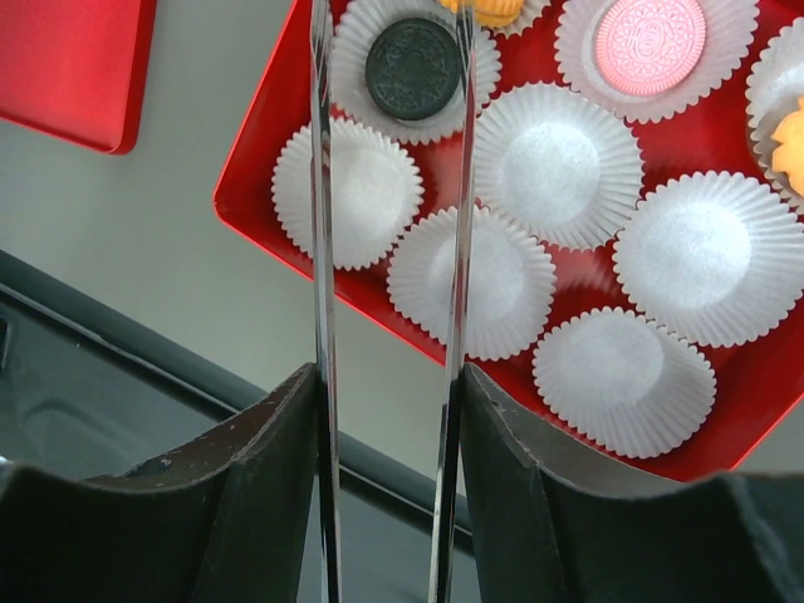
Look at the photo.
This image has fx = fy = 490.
Q: Suppose the pink cookie @ (648, 49) is dragged straight away from the black cookie @ (411, 63). Which way does it move in the camera's view, right or left?
A: right
Q: Suppose a robot must pull the pink cookie @ (648, 49), not push it, so it ends up further off-centre in the image. Which side of the pink cookie @ (648, 49) should the gripper hold, right or left?
A: right
Q: If grasping right here misses the paper cup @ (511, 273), should the retry be further to the right or left in the camera view?
A: right
Q: For the paper cup to switch to the other side of the gripper, must it move left or right in the camera's view?
A: left
Q: Trimming the image upward from its lower edge, which of the paper cup or the black cookie @ (411, 63) is the first to be trimmed off?
A: the paper cup
Q: In pixel coordinates where y counts downward from the top row, which of the black cookie @ (411, 63) or the paper cup has the smaller y value?
A: the black cookie
